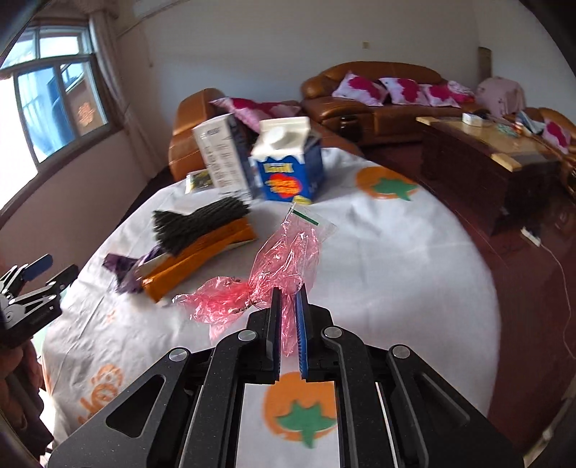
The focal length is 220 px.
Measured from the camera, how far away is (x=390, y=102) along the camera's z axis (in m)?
1.82

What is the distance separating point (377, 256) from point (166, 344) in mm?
219

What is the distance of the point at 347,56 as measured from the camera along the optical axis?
196.4 centimetres

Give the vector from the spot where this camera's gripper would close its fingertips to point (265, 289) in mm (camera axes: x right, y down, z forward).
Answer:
(-13, -5, 1)

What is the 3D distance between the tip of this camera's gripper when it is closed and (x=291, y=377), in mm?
65

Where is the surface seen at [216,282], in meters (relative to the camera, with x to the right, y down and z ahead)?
(-0.046, 0.031, 0.145)

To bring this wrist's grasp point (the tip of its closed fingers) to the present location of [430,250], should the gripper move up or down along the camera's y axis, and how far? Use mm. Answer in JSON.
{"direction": "up", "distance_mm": 23}

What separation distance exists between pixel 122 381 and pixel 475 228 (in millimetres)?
1432

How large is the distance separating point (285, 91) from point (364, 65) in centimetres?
100.5

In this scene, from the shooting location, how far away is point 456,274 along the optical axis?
0.504ft

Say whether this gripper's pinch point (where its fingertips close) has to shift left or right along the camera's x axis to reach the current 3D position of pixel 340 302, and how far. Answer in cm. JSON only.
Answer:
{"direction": "right", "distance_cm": 4.5}

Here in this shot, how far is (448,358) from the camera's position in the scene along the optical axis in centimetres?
10.6

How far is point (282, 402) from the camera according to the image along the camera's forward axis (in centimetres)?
12.2

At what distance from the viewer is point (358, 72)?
1855 mm

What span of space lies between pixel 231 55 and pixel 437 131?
2.22 m

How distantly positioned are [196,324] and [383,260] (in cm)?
18.6

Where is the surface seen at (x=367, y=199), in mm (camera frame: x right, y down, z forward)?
(104, -46, 262)

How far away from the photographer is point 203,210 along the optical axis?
249 mm

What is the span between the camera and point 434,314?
0.14 metres

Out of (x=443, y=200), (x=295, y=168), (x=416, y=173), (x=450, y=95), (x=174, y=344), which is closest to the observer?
(x=174, y=344)

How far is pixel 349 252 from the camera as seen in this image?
0.696ft

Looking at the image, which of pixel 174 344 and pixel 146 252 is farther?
pixel 146 252

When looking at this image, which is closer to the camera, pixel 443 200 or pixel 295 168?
pixel 295 168

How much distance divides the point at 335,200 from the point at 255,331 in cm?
22.9

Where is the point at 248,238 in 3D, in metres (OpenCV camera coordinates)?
(-0.042, 0.003, 0.256)

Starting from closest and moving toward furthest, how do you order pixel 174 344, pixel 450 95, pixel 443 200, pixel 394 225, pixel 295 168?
1. pixel 174 344
2. pixel 394 225
3. pixel 295 168
4. pixel 443 200
5. pixel 450 95

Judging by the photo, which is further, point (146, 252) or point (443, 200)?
point (443, 200)
